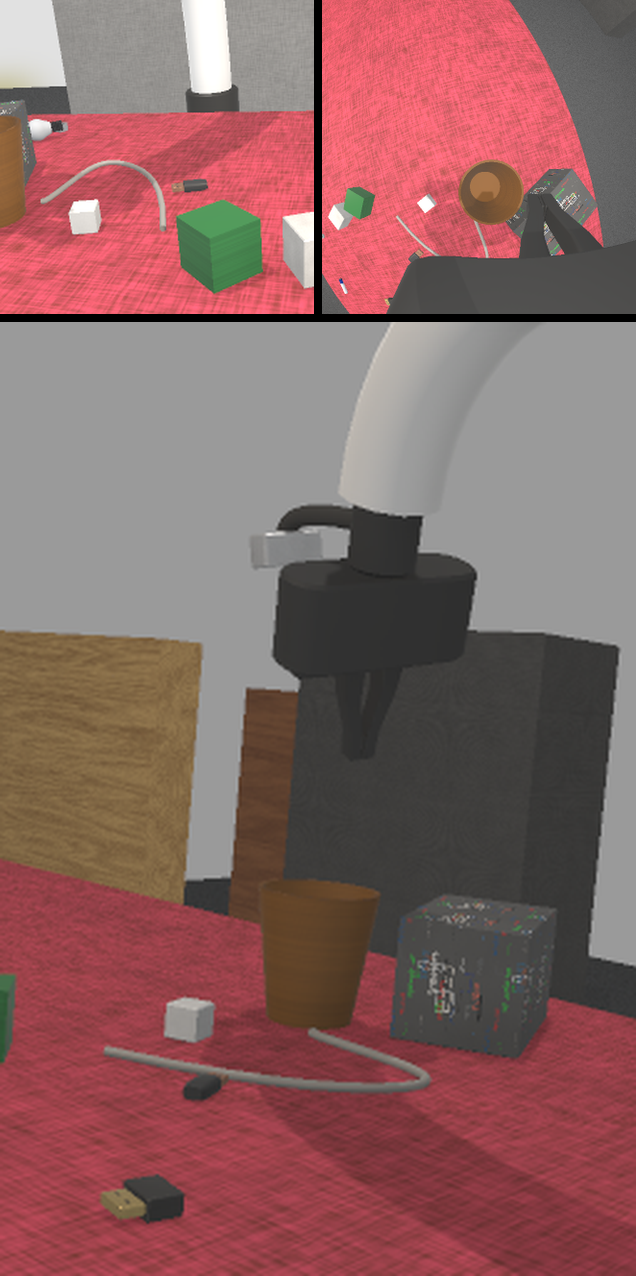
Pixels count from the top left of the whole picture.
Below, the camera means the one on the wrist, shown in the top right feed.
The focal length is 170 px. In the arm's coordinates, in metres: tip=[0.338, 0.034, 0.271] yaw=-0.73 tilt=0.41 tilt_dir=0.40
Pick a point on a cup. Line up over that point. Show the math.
Cup: pixel (491, 192)
Spot straight below the gripper: (498, 184)
Offset right in the image ≈ -0.012 m
Offset up in the image ≈ -0.015 m
Image right, in the arm's axes = (cos(yaw), sin(yaw)) = (cos(-0.73), sin(-0.73)) = (0.745, -0.667)
Image up, in the arm's axes = (-sin(yaw), cos(yaw)) = (0.667, 0.745)
Move = offset right · image right + offset up · image up = -0.012 · (0.745, -0.667) + (-0.015) · (0.667, 0.745) = (-0.019, -0.003) m
Target = tip + move = (0.338, 0.034) + (-0.019, -0.003) = (0.319, 0.031) m
Length of the move = √((-0.019)² + (-0.003)²) = 0.019 m
Already lined up (within 0.02 m)? 0.019 < 0.02, so yes
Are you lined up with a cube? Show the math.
Cube: pixel (427, 203)
Spot straight below the gripper: (498, 184)
Offset right in the image ≈ -0.124 m
Offset up in the image ≈ -0.031 m
Image right, in the arm's axes = (cos(yaw), sin(yaw)) = (cos(-0.73), sin(-0.73)) = (0.745, -0.667)
Image up, in the arm's axes = (-sin(yaw), cos(yaw)) = (0.667, 0.745)
Move = offset right · image right + offset up · image up = -0.124 · (0.745, -0.667) + (-0.031) · (0.667, 0.745) = (-0.113, 0.060) m
Target = tip + move = (0.338, 0.034) + (-0.113, 0.060) = (0.225, 0.094) m
Length of the move = √((-0.113)² + 0.060²) = 0.128 m
Lined up (within 0.02 m)? 0.128 ≥ 0.02, so no
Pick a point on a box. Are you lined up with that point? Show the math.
Box: pixel (566, 198)
Spot straight below the gripper: (498, 184)
Offset right in the image ≈ 0.092 m
Offset up in the image ≈ -0.018 m
Image right, in the arm's axes = (cos(yaw), sin(yaw)) = (cos(-0.73), sin(-0.73)) = (0.745, -0.667)
Image up, in the arm's axes = (-sin(yaw), cos(yaw)) = (0.667, 0.745)
Move = offset right · image right + offset up · image up = 0.092 · (0.745, -0.667) + (-0.018) · (0.667, 0.745) = (0.057, -0.075) m
Target = tip + move = (0.338, 0.034) + (0.057, -0.075) = (0.395, -0.041) m
Length of the move = √(0.057² + (-0.075)²) = 0.094 m
Lined up (within 0.02 m)? 0.094 ≥ 0.02, so no
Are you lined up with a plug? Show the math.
Plug: pixel (415, 255)
Spot straight below the gripper: (498, 184)
Offset right in the image ≈ -0.159 m
Offset up in the image ≈ -0.140 m
Image right, in the arm's axes = (cos(yaw), sin(yaw)) = (cos(-0.73), sin(-0.73)) = (0.745, -0.667)
Image up, in the arm's axes = (-sin(yaw), cos(yaw)) = (0.667, 0.745)
Move = offset right · image right + offset up · image up = -0.159 · (0.745, -0.667) + (-0.140) · (0.667, 0.745) = (-0.212, 0.002) m
Target = tip + move = (0.338, 0.034) + (-0.212, 0.002) = (0.126, 0.036) m
Length of the move = √((-0.212)² + 0.002²) = 0.212 m
Lined up (within 0.02 m)? 0.212 ≥ 0.02, so no
